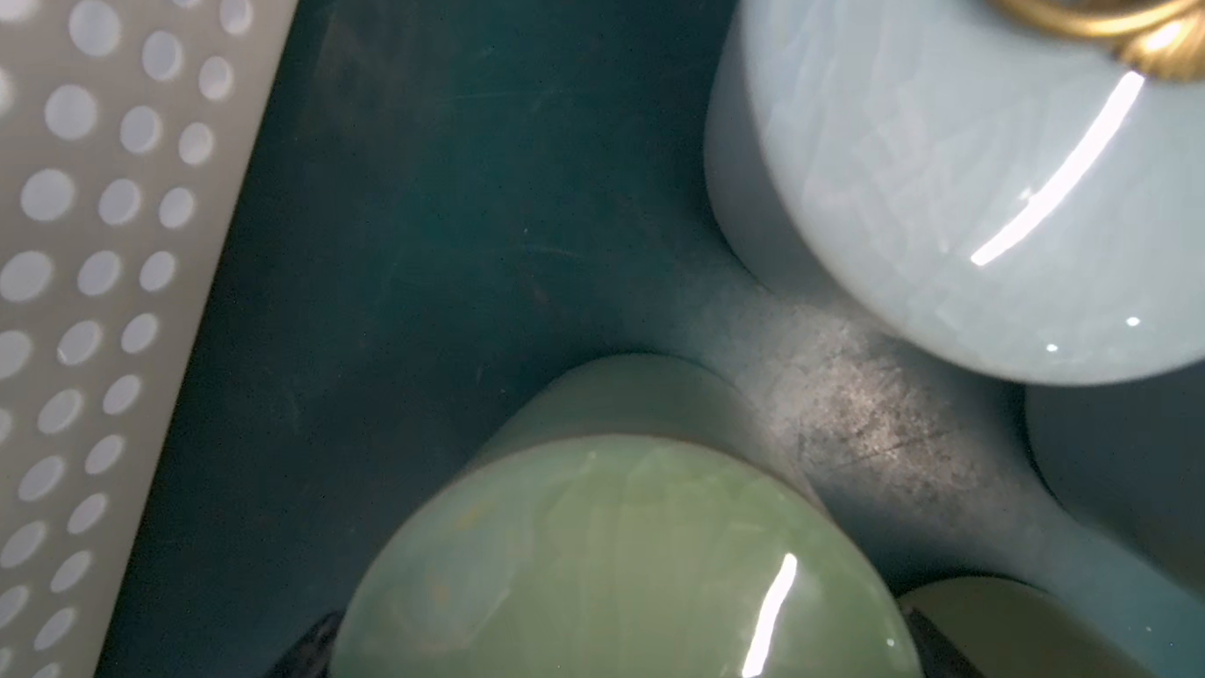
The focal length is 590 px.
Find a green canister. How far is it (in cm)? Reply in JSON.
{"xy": [606, 581], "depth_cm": 6.6}
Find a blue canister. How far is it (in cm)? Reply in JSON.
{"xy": [1079, 79], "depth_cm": 6.0}
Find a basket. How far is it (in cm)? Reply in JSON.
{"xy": [78, 152], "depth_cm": 9.8}
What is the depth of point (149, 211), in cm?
11.6
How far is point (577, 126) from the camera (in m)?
0.155
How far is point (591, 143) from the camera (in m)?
0.155
